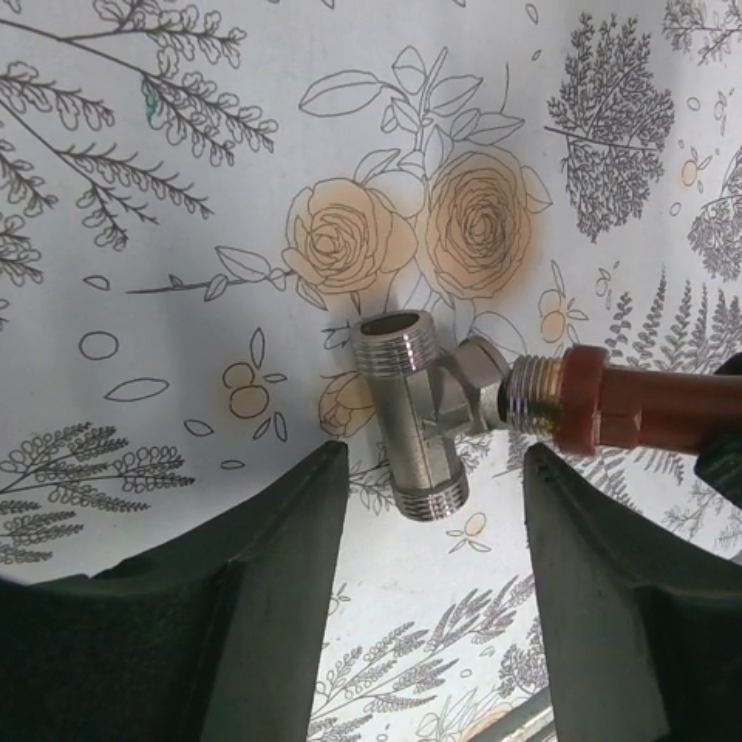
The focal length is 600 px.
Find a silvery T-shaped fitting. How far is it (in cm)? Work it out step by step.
Position in the image: (432, 394)
Endpoints: (380, 425), (498, 391)
Size in the image = sqrt((498 - 380)^2 + (425 - 391)^2) = 123 px
Actual size ≈ 3.0 cm
Depth = focal length * actual size / size in the image = 600 * 3.0 / 123 = 14.6 cm
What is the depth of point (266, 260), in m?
0.127
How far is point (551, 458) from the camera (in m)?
0.130
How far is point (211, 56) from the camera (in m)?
0.111
